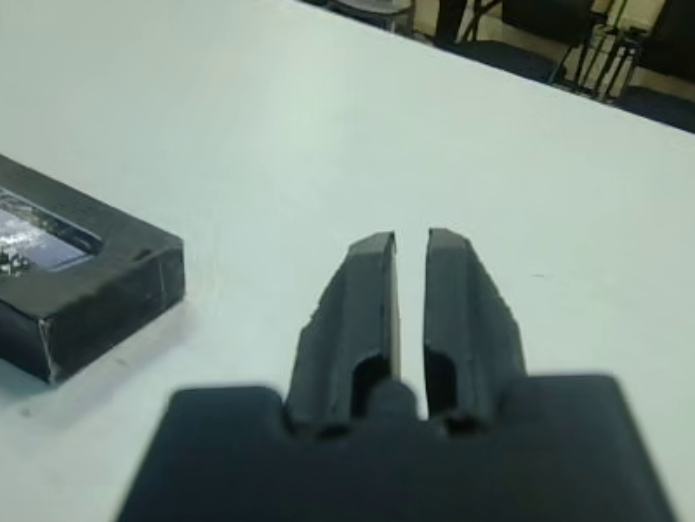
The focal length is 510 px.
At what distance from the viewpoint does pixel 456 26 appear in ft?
7.419

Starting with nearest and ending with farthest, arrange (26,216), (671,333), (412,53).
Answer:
(26,216) < (671,333) < (412,53)

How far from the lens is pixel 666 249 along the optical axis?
0.965 feet

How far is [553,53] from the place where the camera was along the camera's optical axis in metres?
2.348

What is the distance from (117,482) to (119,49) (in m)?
0.362

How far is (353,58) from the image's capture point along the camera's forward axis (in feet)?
1.673

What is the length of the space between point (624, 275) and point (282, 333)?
0.187 metres

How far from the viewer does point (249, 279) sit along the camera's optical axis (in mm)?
215

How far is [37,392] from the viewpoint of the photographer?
161mm

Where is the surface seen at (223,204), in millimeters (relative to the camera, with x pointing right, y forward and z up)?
(-59, 258, 27)

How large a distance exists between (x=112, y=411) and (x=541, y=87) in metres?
0.537

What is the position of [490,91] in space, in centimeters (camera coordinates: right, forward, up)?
(14.4, 50.6, 17.1)

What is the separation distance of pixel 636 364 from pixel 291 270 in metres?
0.153

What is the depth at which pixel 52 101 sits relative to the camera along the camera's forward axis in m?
0.321

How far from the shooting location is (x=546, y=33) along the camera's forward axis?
2.248m

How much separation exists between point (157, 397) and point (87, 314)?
1.32 inches

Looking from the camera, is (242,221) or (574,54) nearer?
(242,221)

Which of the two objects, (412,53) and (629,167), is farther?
(412,53)

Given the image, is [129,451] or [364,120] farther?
[364,120]

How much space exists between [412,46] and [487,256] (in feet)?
1.376

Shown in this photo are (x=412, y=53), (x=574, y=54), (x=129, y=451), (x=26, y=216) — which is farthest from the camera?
(x=574, y=54)

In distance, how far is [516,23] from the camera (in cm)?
230.8

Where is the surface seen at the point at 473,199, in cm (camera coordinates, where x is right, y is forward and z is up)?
(7.7, 30.7, 3.8)
